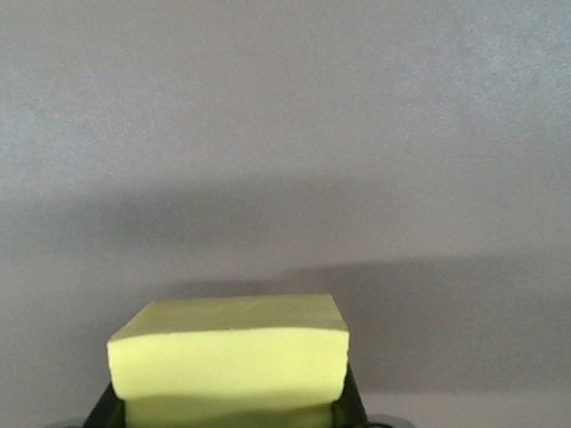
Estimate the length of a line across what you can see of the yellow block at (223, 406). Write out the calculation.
Actual size ≈ 5.2 cm
Edges: (127, 409), (329, 404)
Apparent size = sqrt((329 - 127)^2 + (409 - 404)^2) = 202 px
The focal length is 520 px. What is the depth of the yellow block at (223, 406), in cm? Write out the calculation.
Distance from the camera = focal length * actual size / apparent size = 520 * 5.2 / 202 = 13.4 cm
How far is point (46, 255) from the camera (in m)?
0.27
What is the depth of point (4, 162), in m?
0.26
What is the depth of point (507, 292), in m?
0.23
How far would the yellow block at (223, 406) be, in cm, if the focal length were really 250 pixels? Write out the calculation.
Distance from the camera = focal length * actual size / apparent size = 250 * 5.2 / 202 = 6.4 cm
